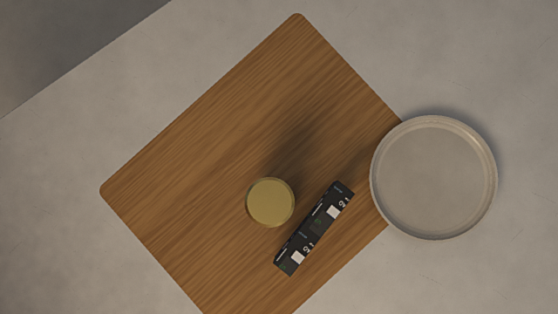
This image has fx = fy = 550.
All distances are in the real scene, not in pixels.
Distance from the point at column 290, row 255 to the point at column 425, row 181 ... 0.243m
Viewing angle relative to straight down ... 5 degrees
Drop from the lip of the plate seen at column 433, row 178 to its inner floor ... 0.011m
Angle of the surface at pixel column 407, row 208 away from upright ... 90 degrees
